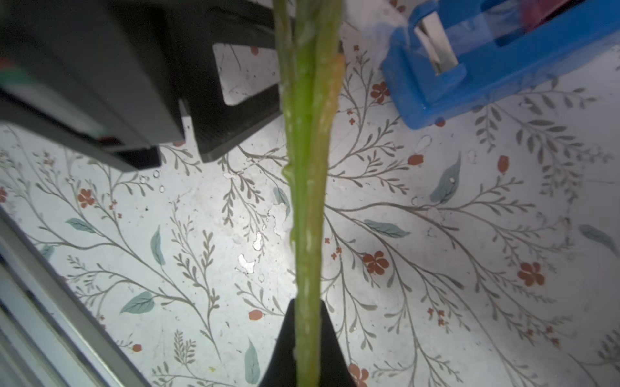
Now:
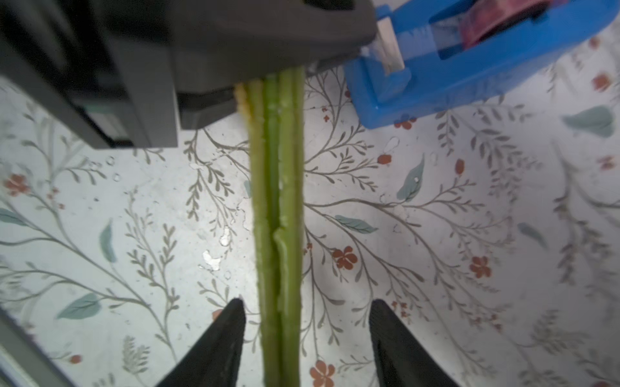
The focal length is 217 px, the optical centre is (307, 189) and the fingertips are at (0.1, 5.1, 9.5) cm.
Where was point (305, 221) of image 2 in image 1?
[334, 225]
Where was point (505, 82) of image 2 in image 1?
[559, 64]
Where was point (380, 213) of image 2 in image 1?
[412, 217]
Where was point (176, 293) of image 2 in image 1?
[216, 293]
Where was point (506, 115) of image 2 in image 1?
[561, 102]
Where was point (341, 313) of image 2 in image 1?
[374, 319]
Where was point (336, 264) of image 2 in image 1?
[367, 269]
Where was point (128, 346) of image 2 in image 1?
[178, 339]
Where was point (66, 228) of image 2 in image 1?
[124, 234]
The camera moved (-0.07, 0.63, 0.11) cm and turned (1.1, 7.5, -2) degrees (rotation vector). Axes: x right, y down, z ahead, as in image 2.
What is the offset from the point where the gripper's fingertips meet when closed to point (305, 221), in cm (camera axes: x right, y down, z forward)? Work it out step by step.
Same point in image 1: (334, 225)
Lens distortion: small
Corrected for the turn = (334, 225) rotated by (-1.1, -7.5, 2) degrees = (304, 229)
Disparity in y = 229 - 221 = 8 px, too small to triangulate
Estimated depth ≈ 14.6 cm
Right of the camera ≈ -0.1 cm
Down from the camera ≈ 2.0 cm
From the fingertips = (right, down, depth) - fingertips = (-0.1, 2.0, 14.6) - (0.1, 5.1, 9.5) = (-0.2, -3.1, 5.1) cm
Would closing now pinch that exact spot? no
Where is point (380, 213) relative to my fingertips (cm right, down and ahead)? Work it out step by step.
Same point in image 1: (412, 217)
Lens distortion: small, but non-square pixels can throw off triangulation
Estimated depth ≈ 14.5 cm
Right of the camera = (x - centre x) × depth / focal length = (380 - 307) × 14.5 / 217 = 4.9 cm
Down from the camera = (y - centre y) × depth / focal length = (213 - 189) × 14.5 / 217 = 1.6 cm
From the fingertips = (right, down, depth) - fingertips = (4.9, 1.6, 14.5) - (0.1, 5.1, 9.5) = (4.8, -3.5, 5.0) cm
Would closing now pinch that exact spot? no
